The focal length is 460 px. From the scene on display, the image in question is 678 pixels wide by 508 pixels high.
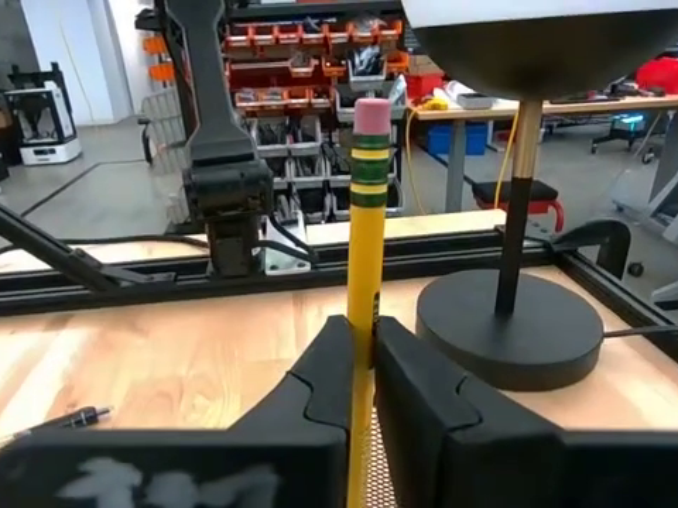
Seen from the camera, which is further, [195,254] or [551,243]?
[195,254]

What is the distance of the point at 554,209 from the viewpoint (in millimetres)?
2279

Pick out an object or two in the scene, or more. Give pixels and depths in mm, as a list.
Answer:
- yellow pencil (367, 268): 96 mm

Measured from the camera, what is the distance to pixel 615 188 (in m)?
3.12

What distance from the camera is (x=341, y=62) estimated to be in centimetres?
191.1

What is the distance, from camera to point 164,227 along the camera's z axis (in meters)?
2.83

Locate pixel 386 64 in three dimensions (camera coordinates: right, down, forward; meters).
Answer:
(0.191, -0.773, 1.868)

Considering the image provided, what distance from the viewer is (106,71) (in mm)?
4723

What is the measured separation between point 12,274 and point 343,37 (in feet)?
5.41

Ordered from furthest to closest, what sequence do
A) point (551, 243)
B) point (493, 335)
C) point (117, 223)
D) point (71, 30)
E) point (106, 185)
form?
point (71, 30)
point (106, 185)
point (117, 223)
point (551, 243)
point (493, 335)

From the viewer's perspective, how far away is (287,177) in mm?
2027

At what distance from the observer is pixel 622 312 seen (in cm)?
42.4

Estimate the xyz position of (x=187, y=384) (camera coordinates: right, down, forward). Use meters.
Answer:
(-0.125, 0.107, 0.367)

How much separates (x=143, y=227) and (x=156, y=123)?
724 mm

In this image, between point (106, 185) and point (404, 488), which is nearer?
point (404, 488)

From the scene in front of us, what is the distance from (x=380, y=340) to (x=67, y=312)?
0.49 meters

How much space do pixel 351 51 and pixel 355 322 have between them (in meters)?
1.96

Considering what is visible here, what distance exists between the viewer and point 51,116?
4348 millimetres
